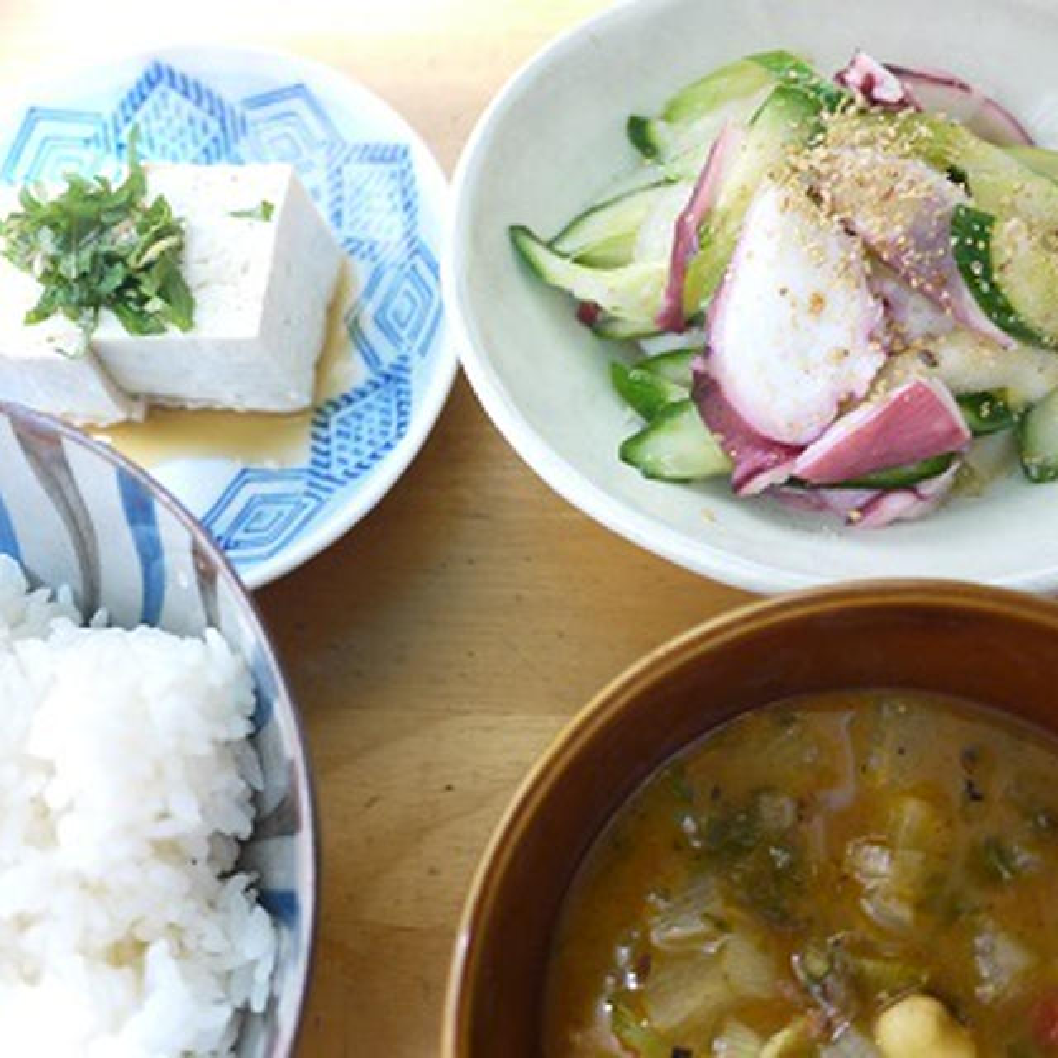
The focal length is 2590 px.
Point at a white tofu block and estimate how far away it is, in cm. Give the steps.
Location: (235, 295)
Edges: (202, 404), (275, 166)
Apparent size = sqrt((275 - 202)^2 + (404 - 166)^2) = 249 px
Real size ≈ 5.8 cm
Distance from the camera = focal length * real size / apparent size = 2590 * 5.8 / 249 = 60.3 cm
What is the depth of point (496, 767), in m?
0.553
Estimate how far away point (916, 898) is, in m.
0.489
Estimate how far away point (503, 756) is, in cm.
55.5
